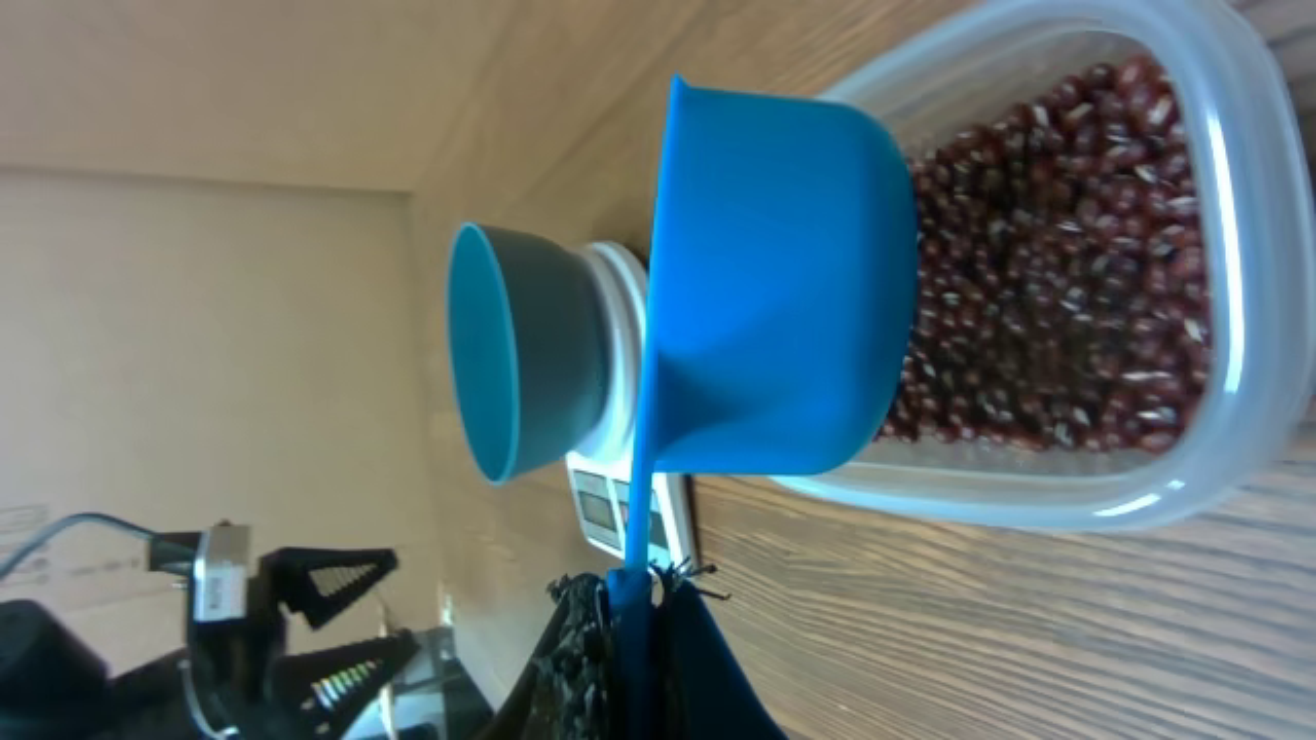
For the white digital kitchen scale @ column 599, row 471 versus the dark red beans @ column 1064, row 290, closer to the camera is the dark red beans.
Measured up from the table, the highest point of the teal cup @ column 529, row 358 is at 10.6 cm.
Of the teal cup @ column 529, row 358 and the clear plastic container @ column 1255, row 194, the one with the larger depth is the teal cup.
